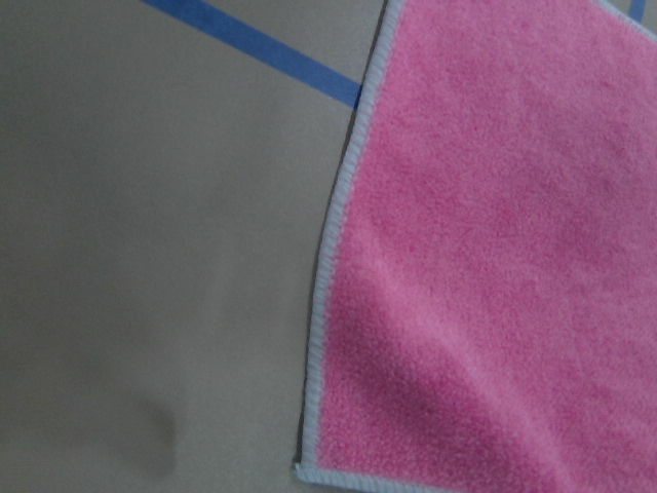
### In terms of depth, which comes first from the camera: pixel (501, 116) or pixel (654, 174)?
Pixel (501, 116).

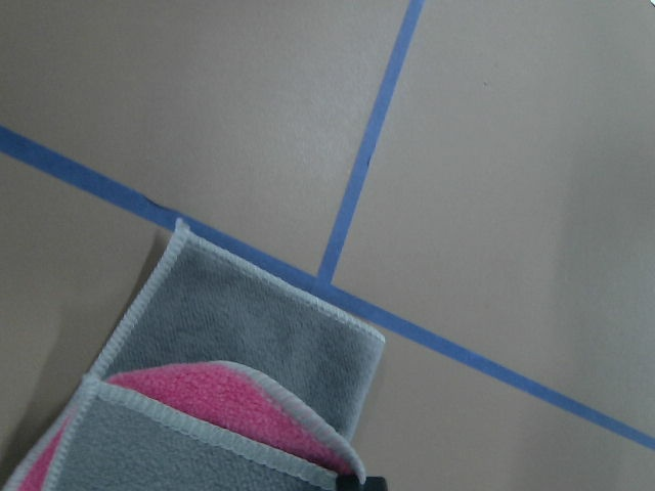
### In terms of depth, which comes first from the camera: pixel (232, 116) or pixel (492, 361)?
Pixel (232, 116).

